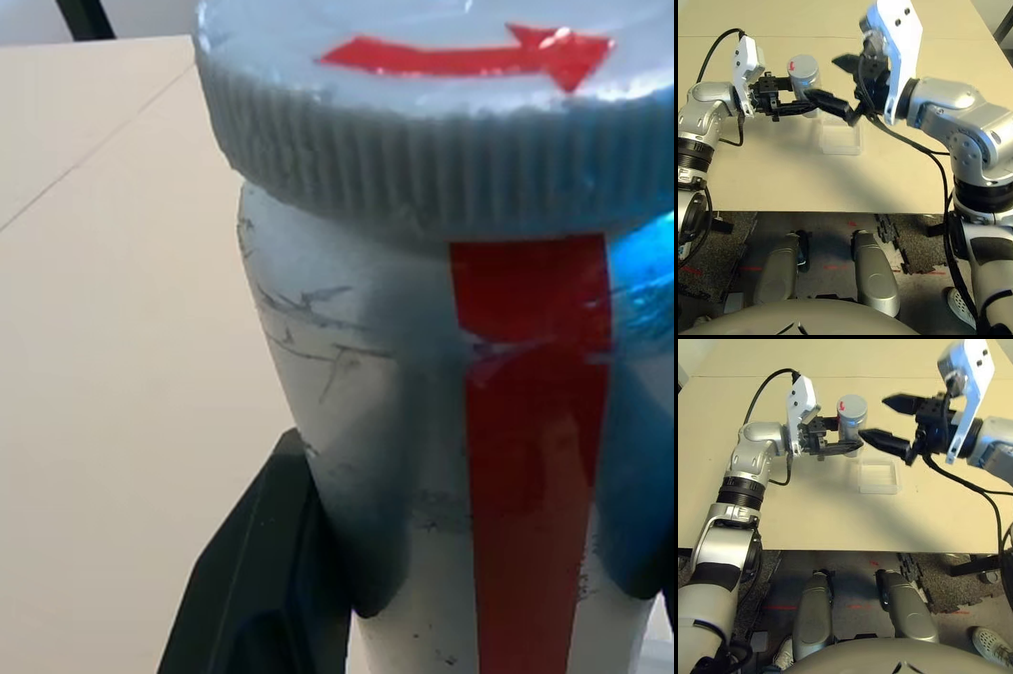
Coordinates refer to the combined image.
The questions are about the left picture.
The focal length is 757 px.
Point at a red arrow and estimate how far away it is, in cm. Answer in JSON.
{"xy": [472, 56], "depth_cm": 6.1}
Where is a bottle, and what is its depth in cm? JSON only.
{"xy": [388, 416], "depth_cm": 7.9}
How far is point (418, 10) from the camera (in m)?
0.067
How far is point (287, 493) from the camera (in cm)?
10.3
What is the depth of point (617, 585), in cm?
10.1
